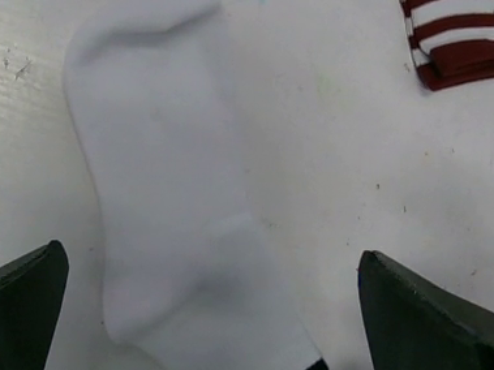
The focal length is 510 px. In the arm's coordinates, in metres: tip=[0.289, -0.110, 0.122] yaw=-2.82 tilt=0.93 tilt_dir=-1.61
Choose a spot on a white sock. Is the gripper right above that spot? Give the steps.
White sock: at (197, 293)
Going straight down, the gripper lands at: (123, 225)
Offset right in the image ≈ 0.040 m
Offset up in the image ≈ -0.038 m
Image right, in the arm's axes = (cos(yaw), sin(yaw)) = (cos(-2.82), sin(-2.82)) = (-0.949, -0.316)
Image up, in the arm's axes = (-sin(yaw), cos(yaw)) = (0.316, -0.949)
Move = offset right × image right + offset up × image up = 0.040 × (-0.949, -0.316) + (-0.038) × (0.316, -0.949) = (-0.050, 0.023) m
New position = tip + move = (0.289, -0.110) + (-0.050, 0.023) = (0.239, -0.087) m
Length of the move = √((-0.050)² + 0.023²) = 0.055 m
Lined up (within 0.02 m)? 0.055 ≥ 0.02, so no
